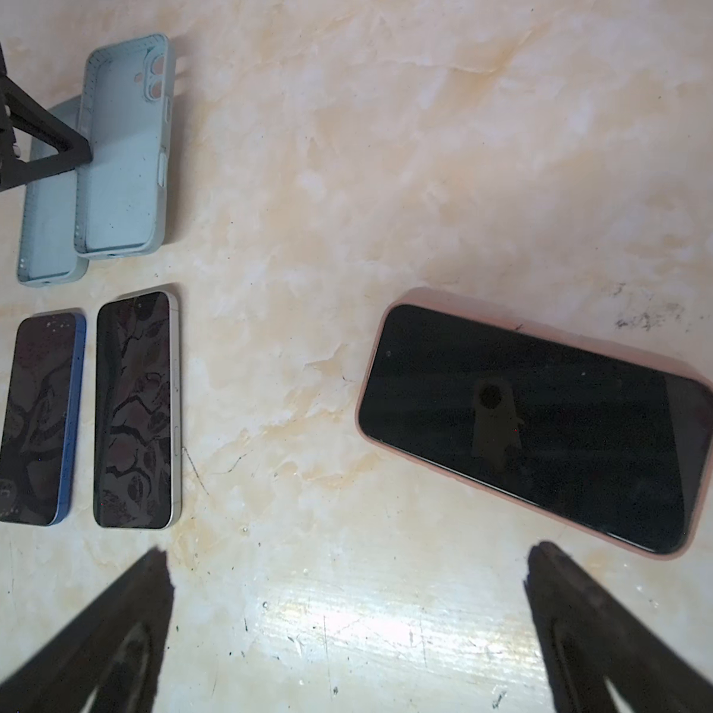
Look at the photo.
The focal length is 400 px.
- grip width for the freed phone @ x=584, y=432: 7 centimeters.
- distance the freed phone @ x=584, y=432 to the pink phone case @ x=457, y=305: 8 centimeters.
